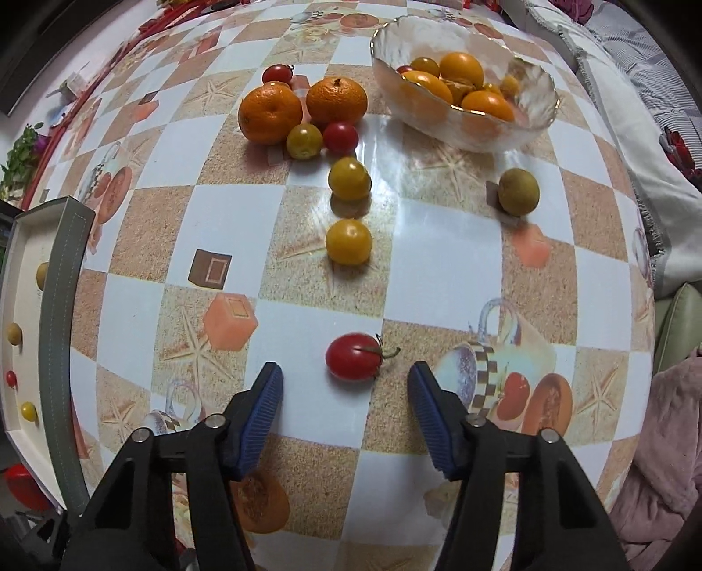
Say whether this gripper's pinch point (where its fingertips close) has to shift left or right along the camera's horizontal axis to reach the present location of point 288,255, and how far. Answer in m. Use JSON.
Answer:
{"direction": "left", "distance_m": 0.029}

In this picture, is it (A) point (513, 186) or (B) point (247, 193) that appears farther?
(B) point (247, 193)

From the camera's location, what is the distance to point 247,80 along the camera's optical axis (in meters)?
0.16

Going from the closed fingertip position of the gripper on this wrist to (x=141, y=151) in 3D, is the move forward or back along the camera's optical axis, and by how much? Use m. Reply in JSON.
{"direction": "forward", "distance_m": 0.022}

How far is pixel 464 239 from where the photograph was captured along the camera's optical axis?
0.13m

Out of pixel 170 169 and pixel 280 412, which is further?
pixel 170 169

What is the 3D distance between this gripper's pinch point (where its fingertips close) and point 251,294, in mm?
62

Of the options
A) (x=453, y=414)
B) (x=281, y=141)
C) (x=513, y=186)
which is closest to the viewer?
(x=453, y=414)

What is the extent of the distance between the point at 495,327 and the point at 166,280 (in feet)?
0.60

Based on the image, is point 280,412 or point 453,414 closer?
point 453,414

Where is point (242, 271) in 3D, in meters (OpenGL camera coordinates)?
(-0.053, 0.015, -0.132)

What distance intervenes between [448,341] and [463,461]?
0.226 feet

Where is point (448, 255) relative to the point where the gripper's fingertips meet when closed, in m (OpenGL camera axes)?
(0.052, 0.059, 0.000)

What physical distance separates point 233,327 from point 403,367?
3.37 inches

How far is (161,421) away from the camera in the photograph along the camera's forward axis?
0.12m

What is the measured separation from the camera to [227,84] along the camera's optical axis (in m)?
0.16

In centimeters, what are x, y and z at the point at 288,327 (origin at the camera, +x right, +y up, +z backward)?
(-2.7, -1.3, -12.7)

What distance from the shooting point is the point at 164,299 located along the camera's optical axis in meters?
0.13

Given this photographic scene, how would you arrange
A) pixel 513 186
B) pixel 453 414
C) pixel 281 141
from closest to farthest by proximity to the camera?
pixel 453 414 < pixel 513 186 < pixel 281 141

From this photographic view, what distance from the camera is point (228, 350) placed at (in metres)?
0.13

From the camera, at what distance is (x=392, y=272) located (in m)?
0.13

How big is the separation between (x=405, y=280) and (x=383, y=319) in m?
0.02

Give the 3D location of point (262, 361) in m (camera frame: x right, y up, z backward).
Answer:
(-0.040, -0.030, -0.125)

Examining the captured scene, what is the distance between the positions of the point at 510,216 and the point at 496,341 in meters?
0.07

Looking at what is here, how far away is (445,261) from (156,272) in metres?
0.16

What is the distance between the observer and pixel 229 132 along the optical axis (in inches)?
5.80

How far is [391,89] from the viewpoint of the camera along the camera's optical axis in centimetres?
10.9
